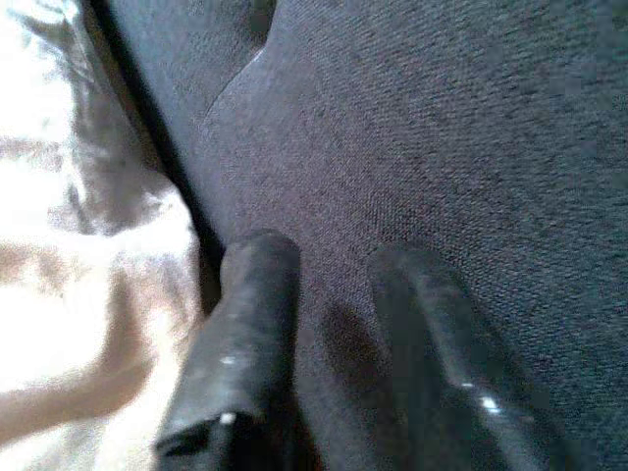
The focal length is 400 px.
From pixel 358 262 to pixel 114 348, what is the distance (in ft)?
0.292

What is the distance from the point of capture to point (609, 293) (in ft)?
0.277

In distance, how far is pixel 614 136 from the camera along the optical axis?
3.02 inches

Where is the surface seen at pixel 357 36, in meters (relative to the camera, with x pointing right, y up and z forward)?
(0.012, 0.054, 0.109)

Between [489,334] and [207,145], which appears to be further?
[207,145]

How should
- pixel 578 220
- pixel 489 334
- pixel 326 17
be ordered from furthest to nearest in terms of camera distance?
pixel 326 17 → pixel 578 220 → pixel 489 334

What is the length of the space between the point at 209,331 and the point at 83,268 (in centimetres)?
10.5

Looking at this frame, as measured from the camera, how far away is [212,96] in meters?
0.175

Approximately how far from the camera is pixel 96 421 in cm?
13.2

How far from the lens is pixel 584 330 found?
89 millimetres

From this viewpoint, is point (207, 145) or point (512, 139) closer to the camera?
point (512, 139)

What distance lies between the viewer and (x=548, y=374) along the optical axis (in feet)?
0.313

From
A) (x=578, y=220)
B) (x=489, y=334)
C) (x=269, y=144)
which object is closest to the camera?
(x=489, y=334)

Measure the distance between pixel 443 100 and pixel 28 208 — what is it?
0.492 ft

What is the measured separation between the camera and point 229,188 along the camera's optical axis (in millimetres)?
176

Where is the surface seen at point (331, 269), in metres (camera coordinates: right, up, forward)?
(0.006, -0.013, 0.137)

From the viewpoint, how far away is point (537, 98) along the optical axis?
83 mm

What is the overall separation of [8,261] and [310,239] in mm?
102

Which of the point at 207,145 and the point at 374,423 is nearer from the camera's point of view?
the point at 374,423

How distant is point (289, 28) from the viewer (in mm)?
130

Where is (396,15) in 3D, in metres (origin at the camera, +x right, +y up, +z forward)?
(0.021, 0.054, 0.099)

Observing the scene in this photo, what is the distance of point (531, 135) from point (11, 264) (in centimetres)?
16.0

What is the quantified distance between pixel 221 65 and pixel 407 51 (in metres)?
0.095
